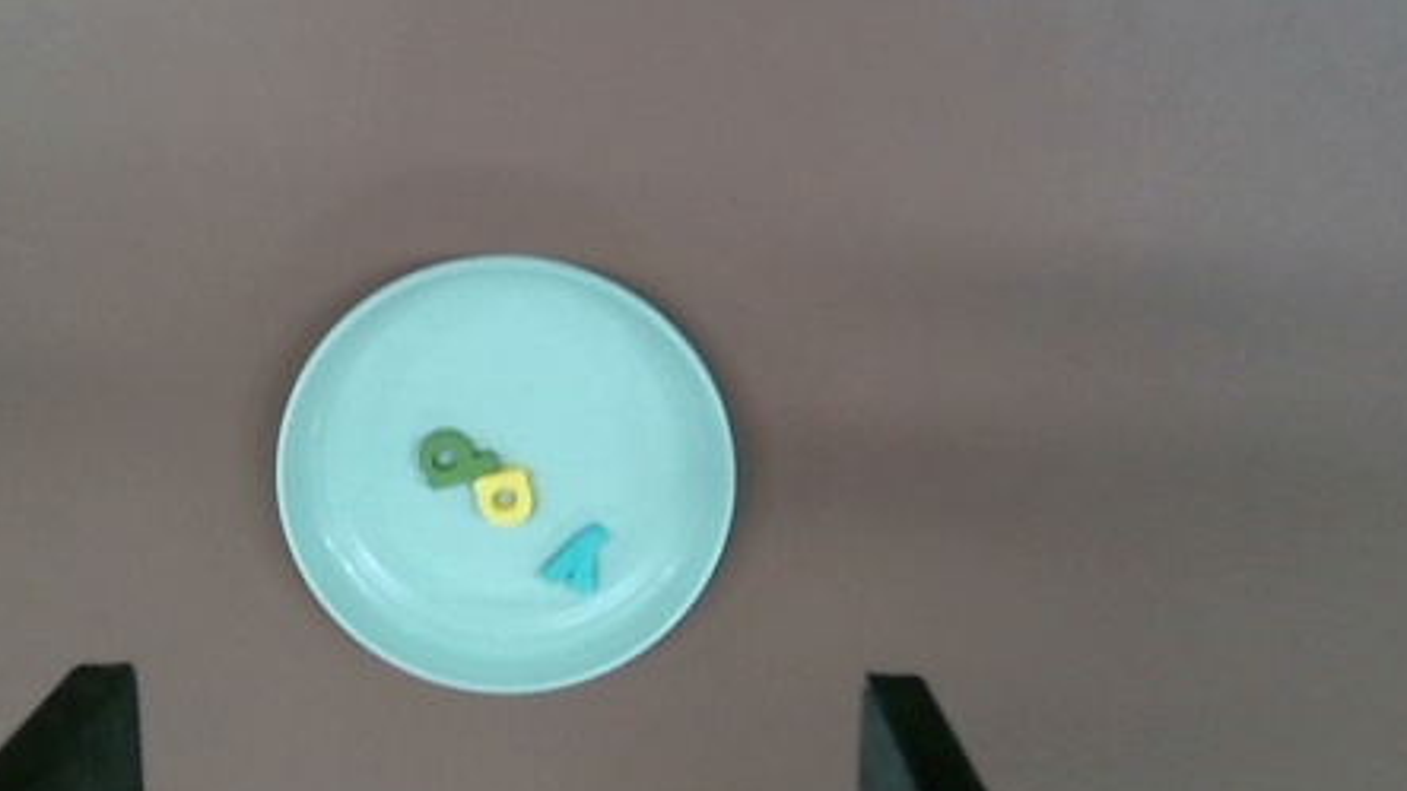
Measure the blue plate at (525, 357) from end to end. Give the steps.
Physical size ≈ 19.8 cm
Edge pixels: (277, 474), (732, 474)
Size in pixels = 732 - 277 = 455 px
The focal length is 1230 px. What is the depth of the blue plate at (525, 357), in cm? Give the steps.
Depth = focal length * physical size / size in pixels = 1230 * 19.8 / 455 = 53.5 cm
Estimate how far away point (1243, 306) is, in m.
0.547
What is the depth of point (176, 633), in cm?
57.3
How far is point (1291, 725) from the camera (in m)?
0.584
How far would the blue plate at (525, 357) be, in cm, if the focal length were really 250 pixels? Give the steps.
Depth = focal length * physical size / size in pixels = 250 * 19.8 / 455 = 10.9 cm
